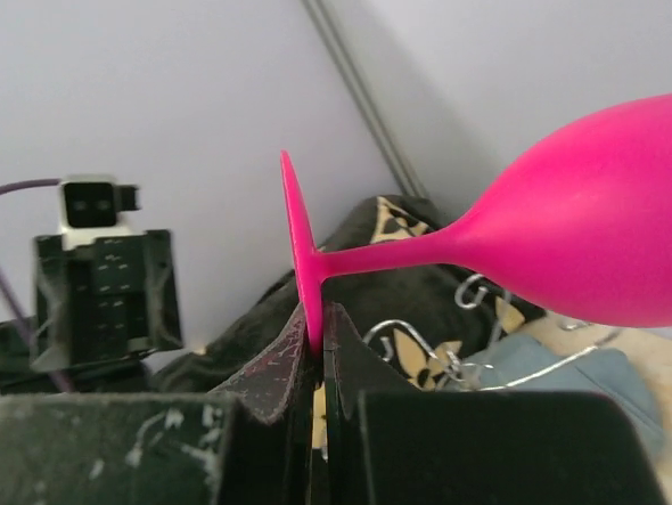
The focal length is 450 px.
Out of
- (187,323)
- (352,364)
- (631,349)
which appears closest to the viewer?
(352,364)

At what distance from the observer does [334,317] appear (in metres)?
0.13

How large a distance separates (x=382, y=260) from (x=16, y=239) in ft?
2.24

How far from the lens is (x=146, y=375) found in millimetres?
429

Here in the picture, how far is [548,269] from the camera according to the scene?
0.13 m

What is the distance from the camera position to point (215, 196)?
0.75 metres

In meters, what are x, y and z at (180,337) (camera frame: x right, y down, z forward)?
(-0.126, 0.069, 0.361)

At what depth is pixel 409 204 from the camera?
824 mm

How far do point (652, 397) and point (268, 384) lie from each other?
0.67m

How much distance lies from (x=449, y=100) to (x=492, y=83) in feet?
0.31

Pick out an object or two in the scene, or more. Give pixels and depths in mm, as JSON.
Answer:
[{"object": "bowl", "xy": [608, 241], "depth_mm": 117}]

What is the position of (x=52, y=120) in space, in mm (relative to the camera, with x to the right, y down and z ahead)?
(-399, -186, 620)

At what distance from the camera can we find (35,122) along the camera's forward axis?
0.61 m

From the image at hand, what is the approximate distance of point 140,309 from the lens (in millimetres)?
353

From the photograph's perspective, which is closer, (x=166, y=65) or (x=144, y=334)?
(x=144, y=334)

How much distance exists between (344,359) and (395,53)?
70.8 centimetres

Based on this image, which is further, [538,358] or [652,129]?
[538,358]

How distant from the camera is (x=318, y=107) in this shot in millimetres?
803
